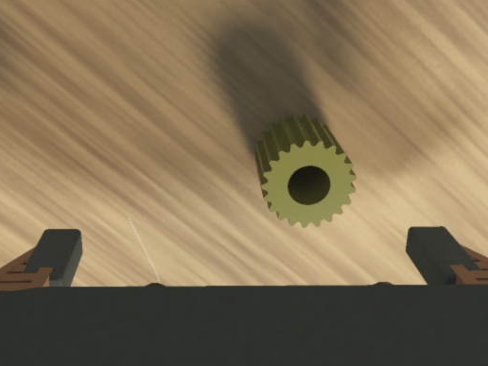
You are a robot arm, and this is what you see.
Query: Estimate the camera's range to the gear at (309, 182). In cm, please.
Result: It's roughly 16.0 cm from the lens.
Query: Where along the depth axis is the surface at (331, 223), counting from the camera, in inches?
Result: Somewhere near 6.9 in.
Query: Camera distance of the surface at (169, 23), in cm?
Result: It's roughly 15.2 cm from the lens.
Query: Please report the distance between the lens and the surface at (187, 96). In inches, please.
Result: Approximately 6.3 in.
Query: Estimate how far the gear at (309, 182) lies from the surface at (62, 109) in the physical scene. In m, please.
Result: Roughly 0.069 m in a straight line.
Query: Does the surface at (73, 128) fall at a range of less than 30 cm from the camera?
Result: yes
